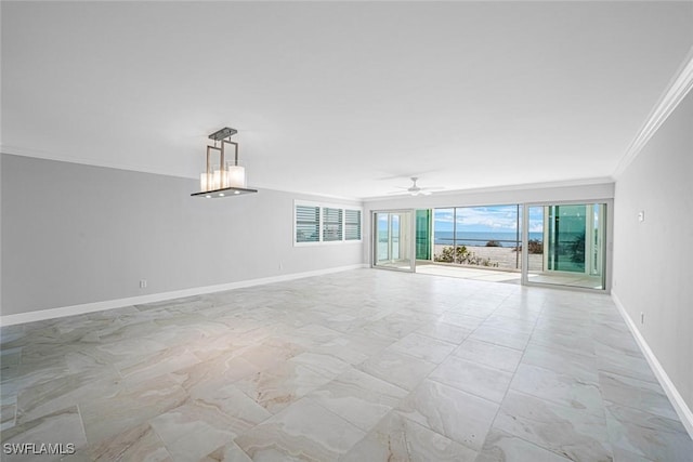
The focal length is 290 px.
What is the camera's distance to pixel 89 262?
456 centimetres

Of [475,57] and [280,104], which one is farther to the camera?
[280,104]

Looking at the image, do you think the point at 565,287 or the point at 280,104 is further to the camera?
the point at 565,287

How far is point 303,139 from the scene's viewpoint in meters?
3.54

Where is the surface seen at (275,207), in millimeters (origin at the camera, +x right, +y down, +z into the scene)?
(-1770, -594, 7266)

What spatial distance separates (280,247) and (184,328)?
369 centimetres

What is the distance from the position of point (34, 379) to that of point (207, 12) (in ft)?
11.1

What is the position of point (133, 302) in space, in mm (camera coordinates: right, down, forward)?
(-3659, 1229, 5008)

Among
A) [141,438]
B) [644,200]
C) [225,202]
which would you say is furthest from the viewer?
[225,202]

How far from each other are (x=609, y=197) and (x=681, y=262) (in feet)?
15.6

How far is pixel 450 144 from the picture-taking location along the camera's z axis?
372 centimetres

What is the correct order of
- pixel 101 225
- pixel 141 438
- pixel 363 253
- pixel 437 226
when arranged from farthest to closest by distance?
pixel 437 226 → pixel 363 253 → pixel 101 225 → pixel 141 438

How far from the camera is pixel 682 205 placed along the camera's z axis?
7.29 feet

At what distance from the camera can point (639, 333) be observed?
138 inches

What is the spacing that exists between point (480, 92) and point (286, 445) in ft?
9.50

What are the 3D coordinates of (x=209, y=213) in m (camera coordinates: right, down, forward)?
(-2.81, -0.36, 5.98)

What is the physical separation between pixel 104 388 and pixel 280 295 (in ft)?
11.2

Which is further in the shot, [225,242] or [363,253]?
[363,253]

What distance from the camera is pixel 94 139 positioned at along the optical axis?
3602 mm

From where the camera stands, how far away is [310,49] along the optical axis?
1.81m

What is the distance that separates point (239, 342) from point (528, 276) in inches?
272

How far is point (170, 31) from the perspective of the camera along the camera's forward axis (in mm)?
1645

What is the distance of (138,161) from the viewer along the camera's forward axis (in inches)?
188
